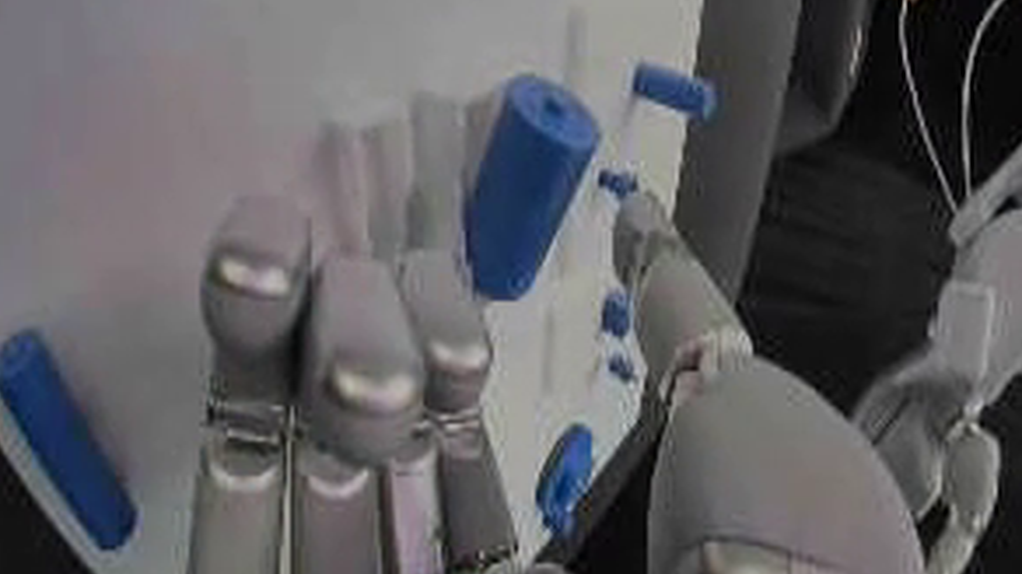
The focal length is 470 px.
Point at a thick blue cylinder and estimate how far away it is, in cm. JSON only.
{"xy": [533, 180], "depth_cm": 15.0}
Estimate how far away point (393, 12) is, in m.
0.127
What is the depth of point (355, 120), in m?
0.131
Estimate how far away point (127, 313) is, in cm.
9.5
